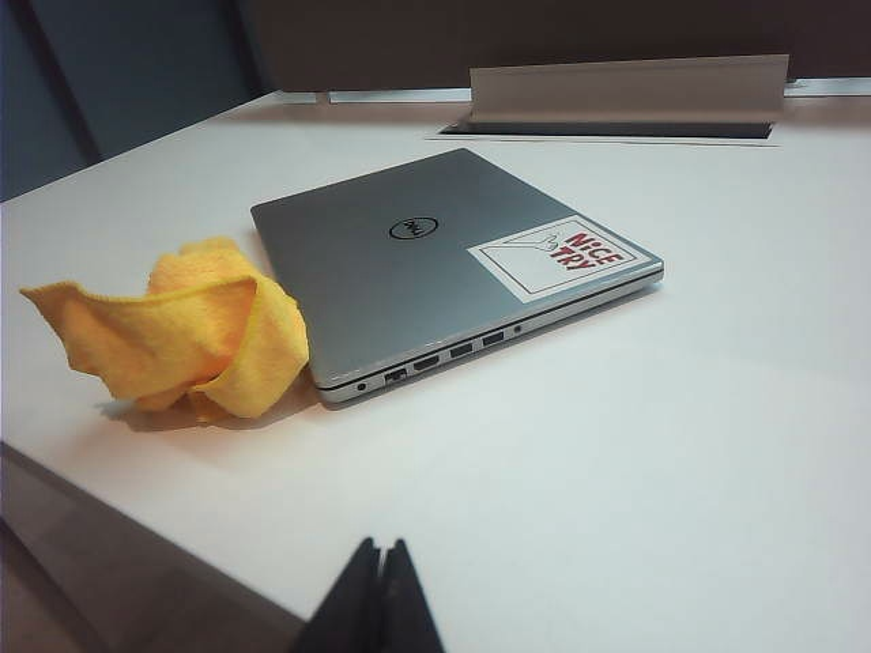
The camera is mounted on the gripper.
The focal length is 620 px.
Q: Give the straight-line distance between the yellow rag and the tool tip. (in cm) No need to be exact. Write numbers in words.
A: twenty-seven centimetres
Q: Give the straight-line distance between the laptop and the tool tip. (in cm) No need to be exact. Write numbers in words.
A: thirty-five centimetres
